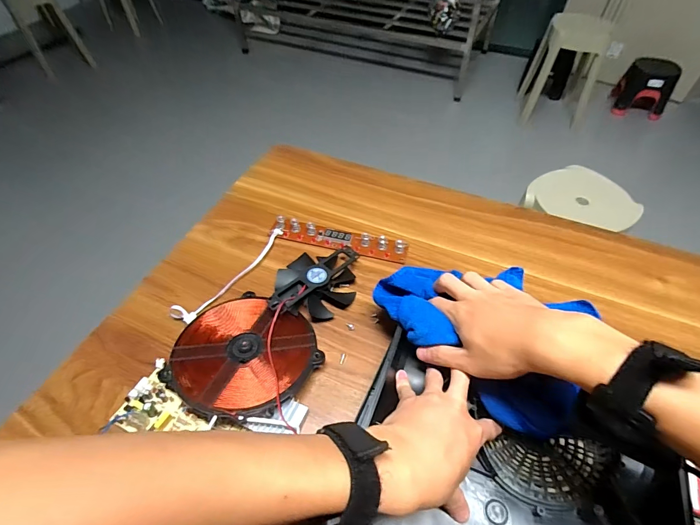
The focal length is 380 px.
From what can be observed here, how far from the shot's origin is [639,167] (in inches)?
82.25

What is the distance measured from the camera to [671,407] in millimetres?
222

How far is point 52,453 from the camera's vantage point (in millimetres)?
177

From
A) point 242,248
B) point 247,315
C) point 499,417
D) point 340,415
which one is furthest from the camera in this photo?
point 242,248

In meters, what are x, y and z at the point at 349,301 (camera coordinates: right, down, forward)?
(0.000, 0.050, 0.494)

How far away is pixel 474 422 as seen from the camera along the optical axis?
1.028 ft

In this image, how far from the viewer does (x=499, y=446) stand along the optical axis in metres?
0.372

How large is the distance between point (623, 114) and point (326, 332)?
8.198 feet

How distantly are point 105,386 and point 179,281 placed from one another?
0.152 m

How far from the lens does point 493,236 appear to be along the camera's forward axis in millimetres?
570

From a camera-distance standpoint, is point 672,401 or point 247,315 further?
point 247,315

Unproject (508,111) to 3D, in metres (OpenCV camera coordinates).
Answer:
(1.049, -0.999, 2.504)

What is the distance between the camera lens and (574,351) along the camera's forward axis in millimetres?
262

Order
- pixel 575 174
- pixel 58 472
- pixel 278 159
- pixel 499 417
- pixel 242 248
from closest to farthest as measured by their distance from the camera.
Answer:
pixel 58 472, pixel 499 417, pixel 242 248, pixel 278 159, pixel 575 174

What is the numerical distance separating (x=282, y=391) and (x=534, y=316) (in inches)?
9.96

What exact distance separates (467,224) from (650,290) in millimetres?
251

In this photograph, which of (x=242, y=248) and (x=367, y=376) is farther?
(x=242, y=248)

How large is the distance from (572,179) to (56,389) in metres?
1.201

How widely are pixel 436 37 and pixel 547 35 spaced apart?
578mm

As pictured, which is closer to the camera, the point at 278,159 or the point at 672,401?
the point at 672,401

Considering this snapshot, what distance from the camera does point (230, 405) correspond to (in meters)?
0.380

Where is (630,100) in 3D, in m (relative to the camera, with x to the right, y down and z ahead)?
(1.572, -0.909, 2.126)

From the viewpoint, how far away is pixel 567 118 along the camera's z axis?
7.112ft
